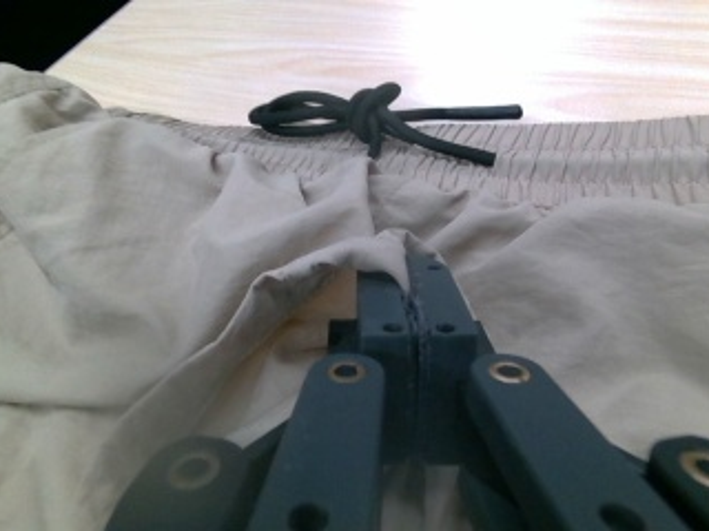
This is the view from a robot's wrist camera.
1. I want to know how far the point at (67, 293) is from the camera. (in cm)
about 18.5 cm
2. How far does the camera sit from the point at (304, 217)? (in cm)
about 16.3 cm
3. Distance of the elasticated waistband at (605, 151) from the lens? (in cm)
about 18.4 cm
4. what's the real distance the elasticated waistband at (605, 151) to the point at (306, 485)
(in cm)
about 18.0 cm
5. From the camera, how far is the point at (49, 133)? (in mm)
about 203 mm
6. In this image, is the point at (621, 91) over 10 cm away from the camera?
yes
